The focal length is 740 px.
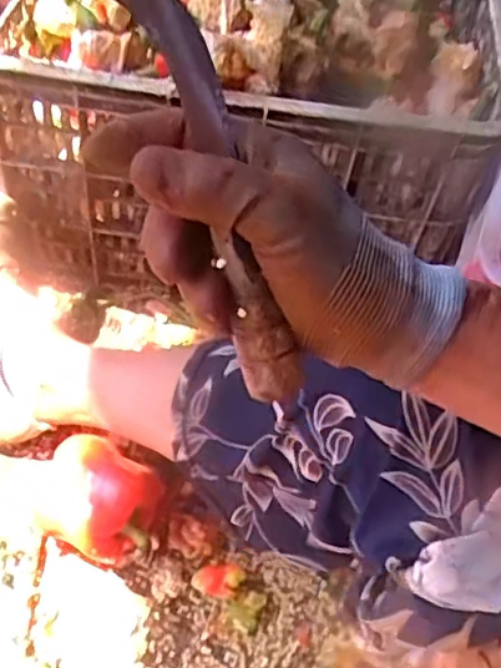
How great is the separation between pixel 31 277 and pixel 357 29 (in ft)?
1.448

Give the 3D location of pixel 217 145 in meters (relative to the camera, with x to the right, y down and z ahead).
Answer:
(-0.013, -0.077, 0.298)

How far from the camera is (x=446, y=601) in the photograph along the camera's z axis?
1.257 feet

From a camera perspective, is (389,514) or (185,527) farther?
(185,527)

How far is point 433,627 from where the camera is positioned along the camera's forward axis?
390mm

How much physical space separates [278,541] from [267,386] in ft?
0.928

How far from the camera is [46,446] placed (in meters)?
0.706

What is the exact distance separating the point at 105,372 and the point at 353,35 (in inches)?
15.95

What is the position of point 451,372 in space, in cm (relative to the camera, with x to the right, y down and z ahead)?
(8.4, 1.6, 31.3)

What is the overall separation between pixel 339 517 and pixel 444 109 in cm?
43.7

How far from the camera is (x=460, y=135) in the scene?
24.33 inches

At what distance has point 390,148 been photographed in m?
0.644

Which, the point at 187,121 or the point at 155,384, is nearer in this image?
the point at 187,121

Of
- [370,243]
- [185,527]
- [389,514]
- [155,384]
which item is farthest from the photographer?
[185,527]

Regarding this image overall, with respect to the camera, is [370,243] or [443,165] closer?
[370,243]

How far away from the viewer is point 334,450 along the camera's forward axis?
0.440 metres

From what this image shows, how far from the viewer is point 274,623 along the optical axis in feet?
2.167

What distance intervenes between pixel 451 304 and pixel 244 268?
0.275 ft

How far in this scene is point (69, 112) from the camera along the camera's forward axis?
2.114ft

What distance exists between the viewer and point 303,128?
0.625m

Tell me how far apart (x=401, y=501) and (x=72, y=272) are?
21.23 inches

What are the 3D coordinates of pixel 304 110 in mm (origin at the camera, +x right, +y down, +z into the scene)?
(45, -185, 607)

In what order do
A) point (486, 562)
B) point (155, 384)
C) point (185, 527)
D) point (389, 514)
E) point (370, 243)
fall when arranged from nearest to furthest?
point (370, 243), point (486, 562), point (389, 514), point (155, 384), point (185, 527)
